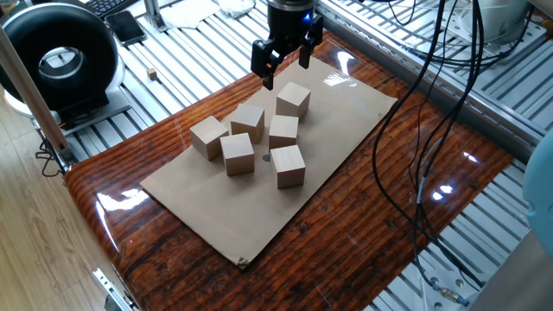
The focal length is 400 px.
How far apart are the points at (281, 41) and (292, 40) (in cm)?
2.7
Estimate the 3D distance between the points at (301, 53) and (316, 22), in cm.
7.0
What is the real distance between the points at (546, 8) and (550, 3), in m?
0.009
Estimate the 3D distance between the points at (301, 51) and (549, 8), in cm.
43.9
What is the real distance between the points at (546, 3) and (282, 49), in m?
0.388
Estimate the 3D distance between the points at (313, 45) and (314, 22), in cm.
4.5
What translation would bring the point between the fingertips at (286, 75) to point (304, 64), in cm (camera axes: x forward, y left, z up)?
1.0, -3.5, 2.3
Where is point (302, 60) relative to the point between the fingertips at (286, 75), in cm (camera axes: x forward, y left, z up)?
0.8, -3.1, 3.1
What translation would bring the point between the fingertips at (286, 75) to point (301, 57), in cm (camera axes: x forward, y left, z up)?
0.8, -2.8, 3.6
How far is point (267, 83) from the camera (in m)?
0.708
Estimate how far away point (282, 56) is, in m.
0.673
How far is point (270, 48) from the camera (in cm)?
68.4
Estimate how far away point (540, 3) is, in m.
0.360
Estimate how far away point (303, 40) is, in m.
0.680
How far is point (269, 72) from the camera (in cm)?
68.3
